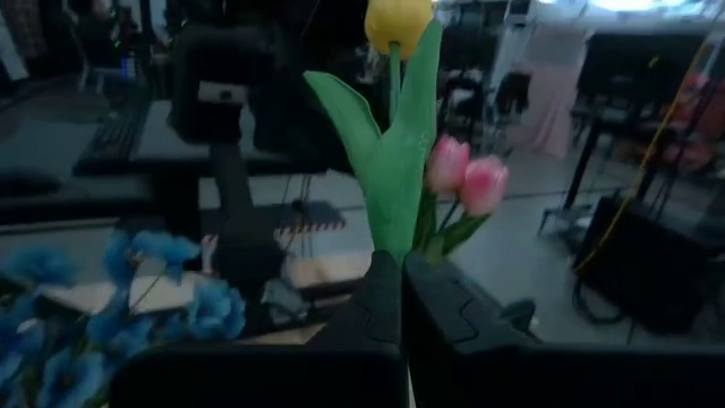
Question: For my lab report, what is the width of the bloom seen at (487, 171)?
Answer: Approx. 3.3 cm

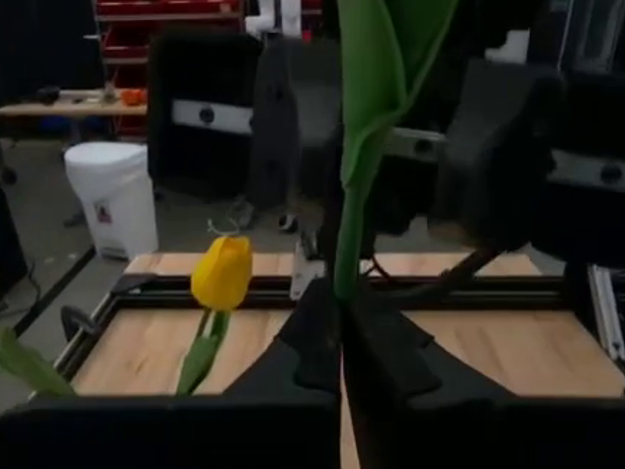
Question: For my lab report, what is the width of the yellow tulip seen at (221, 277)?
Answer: Approx. 3.3 cm

